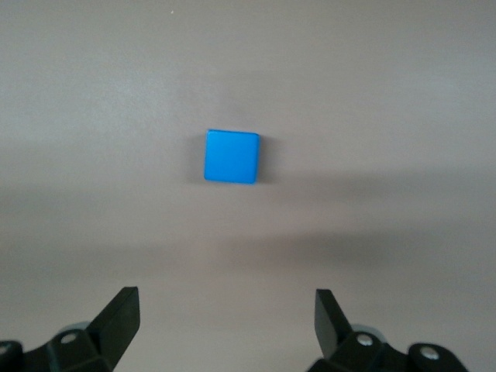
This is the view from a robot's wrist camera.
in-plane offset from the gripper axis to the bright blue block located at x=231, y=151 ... 0.5 cm left, 7.9 cm up
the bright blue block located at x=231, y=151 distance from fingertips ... 14.9 cm
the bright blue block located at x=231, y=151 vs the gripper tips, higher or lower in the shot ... higher
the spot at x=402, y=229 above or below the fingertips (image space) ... above
